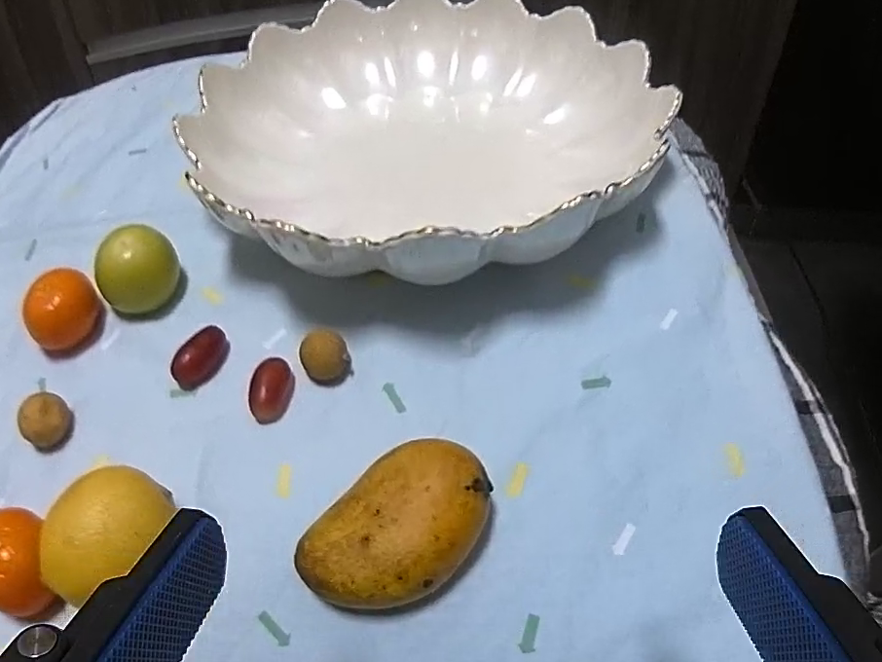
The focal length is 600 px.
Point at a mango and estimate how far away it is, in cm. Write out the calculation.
Pixel: (399, 525)
Opposite edges: (353, 482), (450, 579)
Span in pixels = √((450 - 353)² + (579 - 482)²) = 137 px
True span ≈ 4.8 cm
Distance from the camera = focal length × true span / span in pixels = 600 × 4.8 / 137 = 21.0 cm
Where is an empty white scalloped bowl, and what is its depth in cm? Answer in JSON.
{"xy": [423, 155], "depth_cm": 36.4}
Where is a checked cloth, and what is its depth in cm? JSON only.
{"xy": [823, 427], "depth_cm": 25.4}
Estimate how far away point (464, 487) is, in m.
0.202
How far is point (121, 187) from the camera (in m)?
0.357
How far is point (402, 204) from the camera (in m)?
0.334
